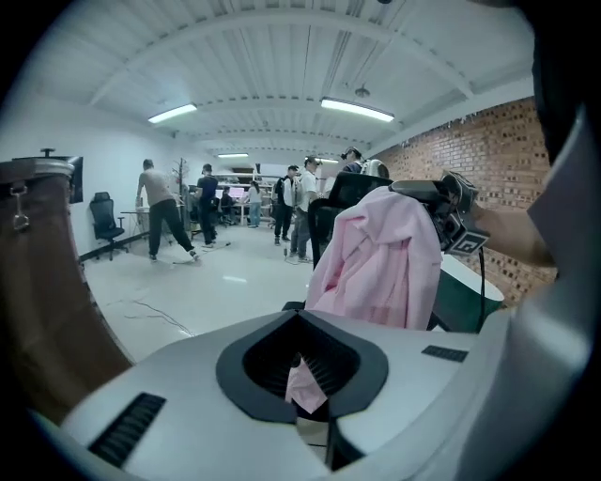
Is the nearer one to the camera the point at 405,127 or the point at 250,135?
the point at 405,127

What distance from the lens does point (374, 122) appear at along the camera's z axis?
2.346 m

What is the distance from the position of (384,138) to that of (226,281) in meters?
4.626

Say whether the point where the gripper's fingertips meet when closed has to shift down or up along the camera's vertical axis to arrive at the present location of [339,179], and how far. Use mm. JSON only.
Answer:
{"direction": "up", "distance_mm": 301}

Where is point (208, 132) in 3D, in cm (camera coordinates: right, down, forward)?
(-271.4, -315.2, 326.7)

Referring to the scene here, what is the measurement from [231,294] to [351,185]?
1509mm

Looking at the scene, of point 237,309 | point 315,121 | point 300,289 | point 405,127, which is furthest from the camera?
point 315,121

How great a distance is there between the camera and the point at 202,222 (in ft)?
7.476

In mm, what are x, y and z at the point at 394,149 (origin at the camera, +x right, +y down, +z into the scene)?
(2193, -2015, 2589)

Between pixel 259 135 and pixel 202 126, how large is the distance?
64.83 inches

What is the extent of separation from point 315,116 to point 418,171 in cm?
244.5

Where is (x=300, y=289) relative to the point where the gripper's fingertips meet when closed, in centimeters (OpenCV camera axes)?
(0.1, 57.5, 153.2)

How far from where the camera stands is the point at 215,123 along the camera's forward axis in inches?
109.77

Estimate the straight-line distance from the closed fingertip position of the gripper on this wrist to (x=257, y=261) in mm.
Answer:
2232

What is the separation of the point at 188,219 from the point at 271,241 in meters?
1.886

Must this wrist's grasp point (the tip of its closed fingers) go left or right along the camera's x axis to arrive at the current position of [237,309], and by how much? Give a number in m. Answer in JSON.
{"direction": "left", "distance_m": 0.595}

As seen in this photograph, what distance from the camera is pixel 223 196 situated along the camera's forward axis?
13.124 feet

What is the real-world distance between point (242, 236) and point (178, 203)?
163.3 cm

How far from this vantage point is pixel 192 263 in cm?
182.5

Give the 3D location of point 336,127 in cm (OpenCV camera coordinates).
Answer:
(94.3, -278.4, 299.3)

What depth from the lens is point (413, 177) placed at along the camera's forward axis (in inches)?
81.90

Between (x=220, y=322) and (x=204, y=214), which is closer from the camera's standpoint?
(x=220, y=322)

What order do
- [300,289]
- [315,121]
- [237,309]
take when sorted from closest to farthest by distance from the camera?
[237,309]
[300,289]
[315,121]

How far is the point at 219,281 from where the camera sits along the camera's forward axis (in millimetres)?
1567

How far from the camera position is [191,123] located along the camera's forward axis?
2.529 metres

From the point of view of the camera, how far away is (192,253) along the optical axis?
1840 mm
